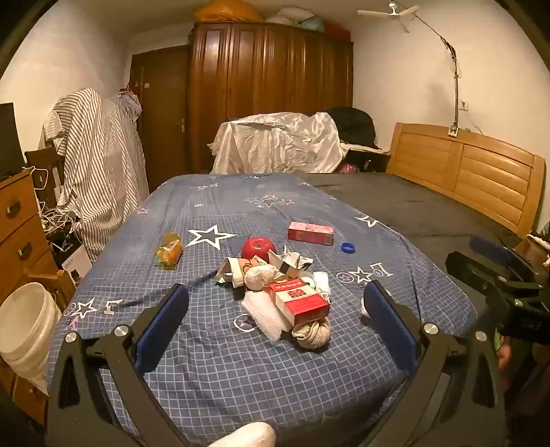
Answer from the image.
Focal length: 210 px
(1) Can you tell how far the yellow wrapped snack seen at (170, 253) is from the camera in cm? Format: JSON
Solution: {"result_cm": 41.5}
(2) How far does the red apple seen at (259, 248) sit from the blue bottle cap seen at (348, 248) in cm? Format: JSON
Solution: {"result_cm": 24.2}
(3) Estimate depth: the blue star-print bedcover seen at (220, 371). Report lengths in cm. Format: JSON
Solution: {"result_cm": 21.3}
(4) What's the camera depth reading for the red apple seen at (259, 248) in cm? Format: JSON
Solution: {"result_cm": 43.4}
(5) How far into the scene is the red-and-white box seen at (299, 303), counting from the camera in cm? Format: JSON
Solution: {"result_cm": 28.6}
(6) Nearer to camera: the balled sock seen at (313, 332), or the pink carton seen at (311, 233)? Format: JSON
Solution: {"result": "balled sock"}
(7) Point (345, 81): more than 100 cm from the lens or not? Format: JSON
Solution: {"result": true}
